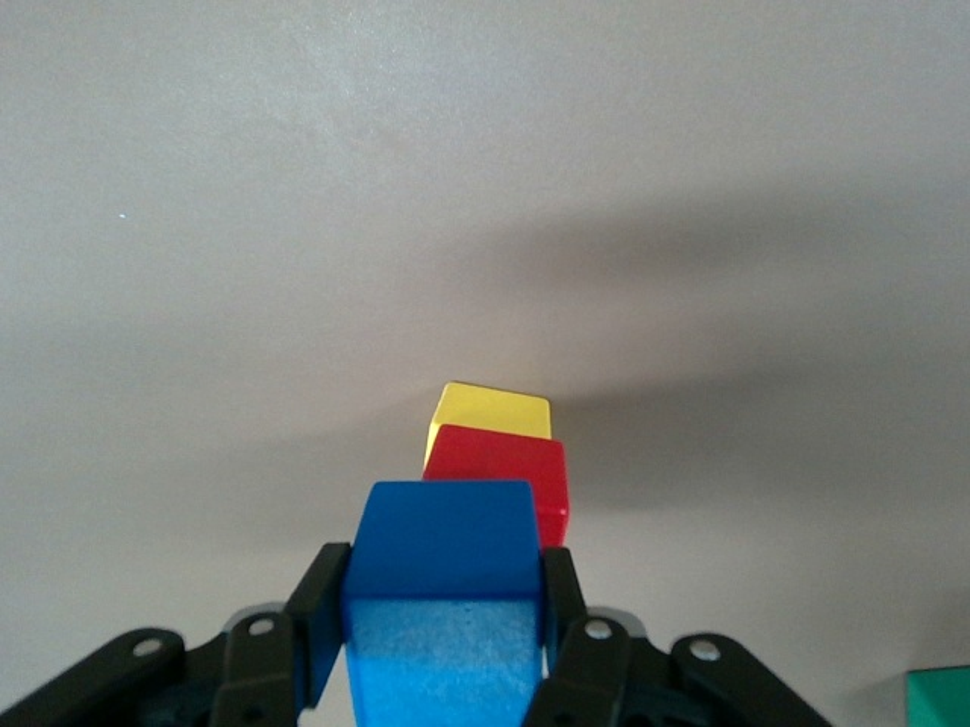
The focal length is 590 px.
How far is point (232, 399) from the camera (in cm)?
28.6
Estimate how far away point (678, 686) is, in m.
0.103
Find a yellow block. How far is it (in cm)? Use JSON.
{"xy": [479, 408], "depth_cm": 25.0}
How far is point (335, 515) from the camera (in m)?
0.305
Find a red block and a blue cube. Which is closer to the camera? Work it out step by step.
Red block: pixel (466, 453), depth ≈ 21.1 cm
Blue cube: pixel (443, 583), depth ≈ 13.7 cm
Compare the depths: 13.7 < 21.1
Closer: blue cube
